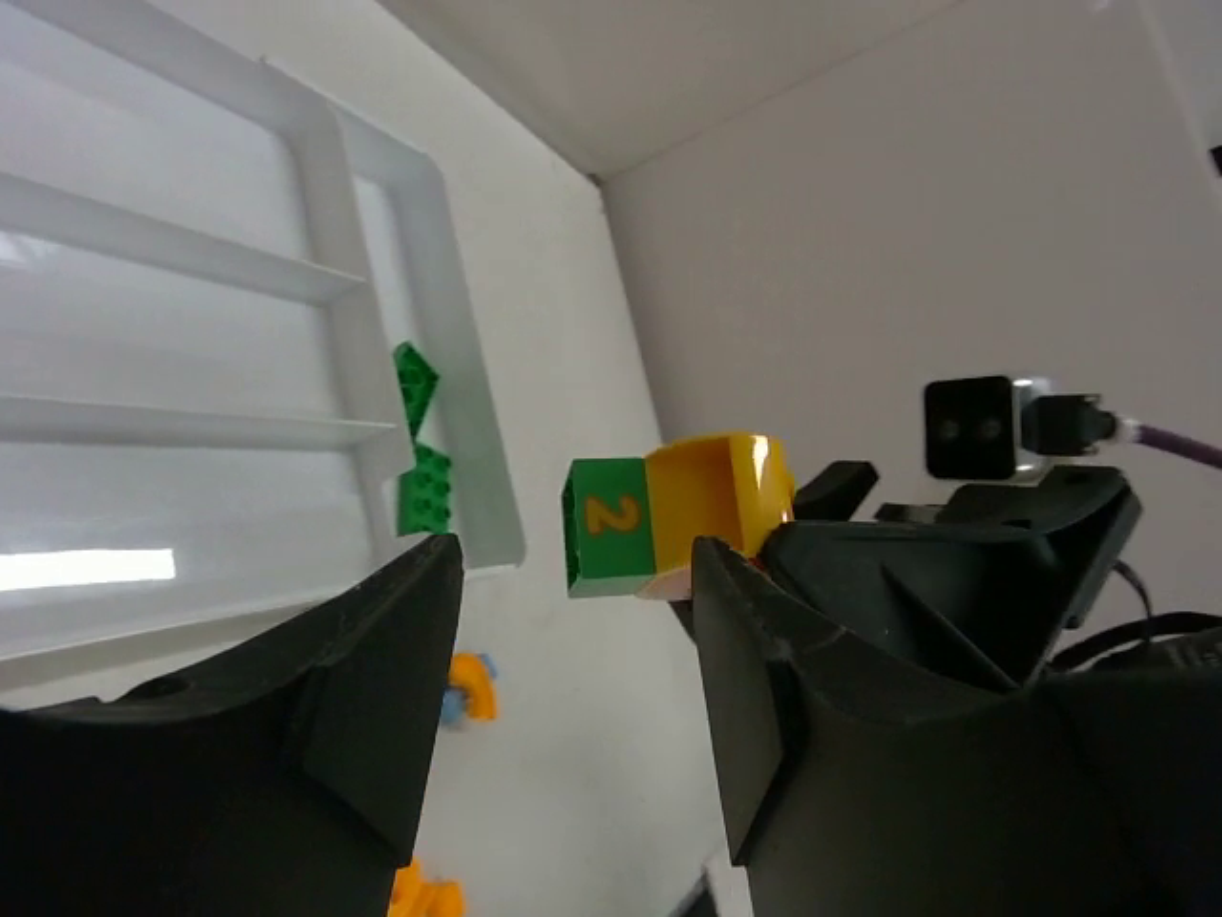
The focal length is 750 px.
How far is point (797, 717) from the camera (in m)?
0.074
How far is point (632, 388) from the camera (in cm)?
78.4
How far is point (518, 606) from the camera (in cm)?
49.0
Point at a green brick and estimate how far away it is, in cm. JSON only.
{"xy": [604, 505], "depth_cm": 19.4}
